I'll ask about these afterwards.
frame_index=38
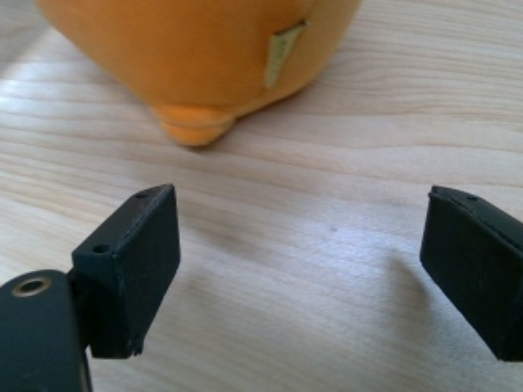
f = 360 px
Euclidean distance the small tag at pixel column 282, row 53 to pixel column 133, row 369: 9.6 centimeters
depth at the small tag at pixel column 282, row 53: 9.4 centimeters
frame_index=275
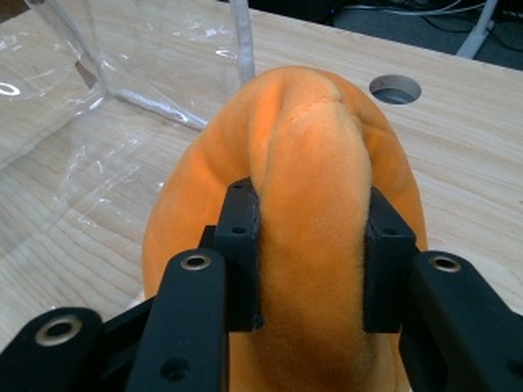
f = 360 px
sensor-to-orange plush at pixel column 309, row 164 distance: 8.1 centimeters
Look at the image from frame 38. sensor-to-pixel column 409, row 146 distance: 13.1 centimeters
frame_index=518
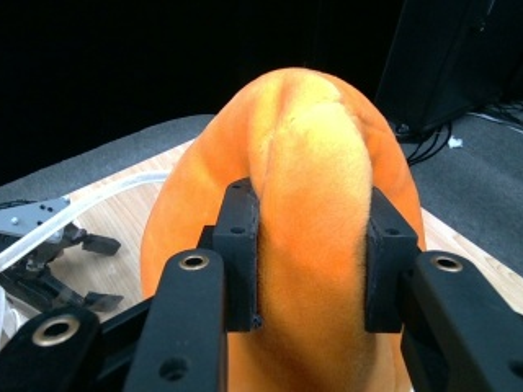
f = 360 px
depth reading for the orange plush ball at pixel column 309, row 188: 8.1 centimeters
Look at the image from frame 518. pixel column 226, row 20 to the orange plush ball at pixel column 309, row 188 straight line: 139.3 centimeters
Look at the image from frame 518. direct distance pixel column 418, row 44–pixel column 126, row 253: 121.2 centimeters
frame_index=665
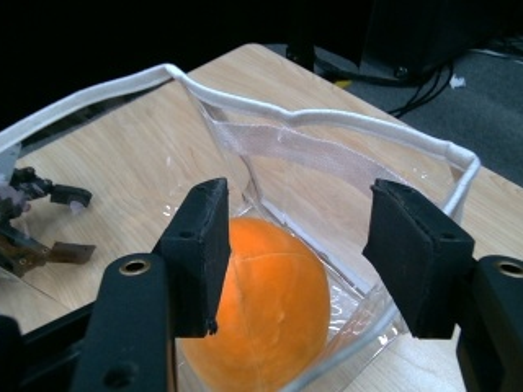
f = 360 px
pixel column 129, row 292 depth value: 6.4 centimeters
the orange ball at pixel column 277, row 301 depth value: 20.8 centimeters
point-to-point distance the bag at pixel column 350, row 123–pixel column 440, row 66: 160.1 centimeters
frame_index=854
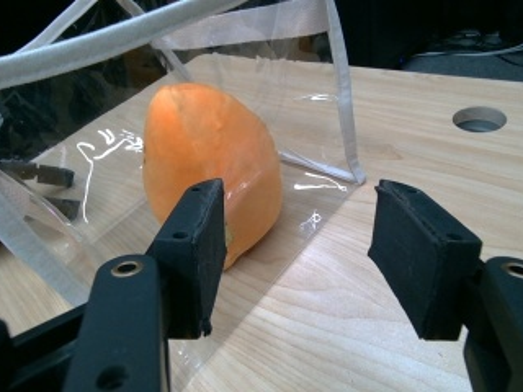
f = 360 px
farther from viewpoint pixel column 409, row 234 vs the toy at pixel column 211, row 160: the toy at pixel column 211, row 160
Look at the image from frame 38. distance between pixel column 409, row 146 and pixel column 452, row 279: 6.4 centimeters
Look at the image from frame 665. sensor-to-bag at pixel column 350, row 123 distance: 18.8 centimeters
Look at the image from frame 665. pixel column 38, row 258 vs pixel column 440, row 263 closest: pixel column 440, row 263
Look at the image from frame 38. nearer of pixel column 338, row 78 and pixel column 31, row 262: pixel column 31, row 262
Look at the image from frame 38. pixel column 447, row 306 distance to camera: 10.3 centimeters
